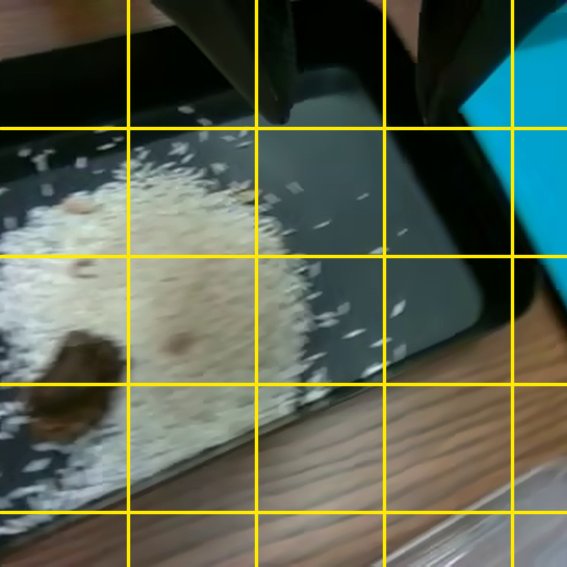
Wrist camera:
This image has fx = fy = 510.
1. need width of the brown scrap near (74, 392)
approximately 28 mm
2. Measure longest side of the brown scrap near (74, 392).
approximately 46 mm
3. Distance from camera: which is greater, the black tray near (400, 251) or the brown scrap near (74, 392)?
the black tray
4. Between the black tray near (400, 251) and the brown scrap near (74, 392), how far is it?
approximately 153 mm
